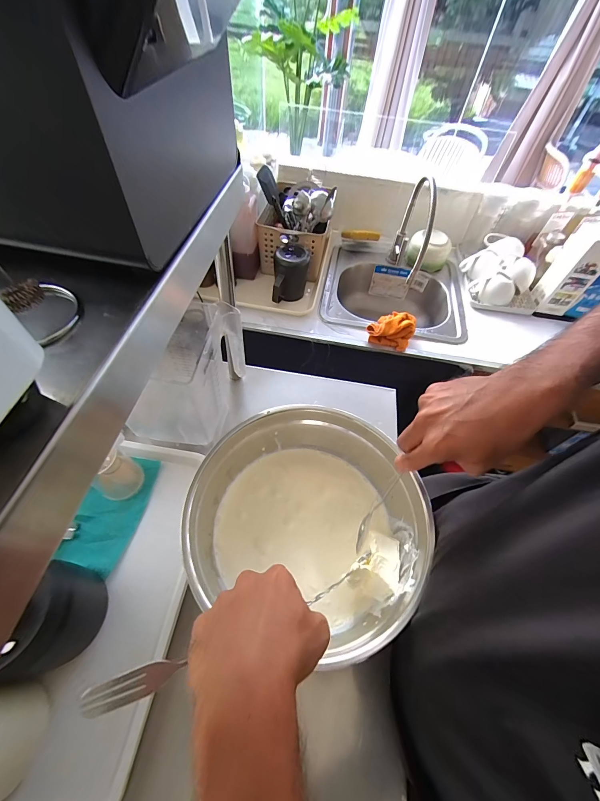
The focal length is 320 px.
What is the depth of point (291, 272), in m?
0.775
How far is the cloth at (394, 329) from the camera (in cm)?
77.0
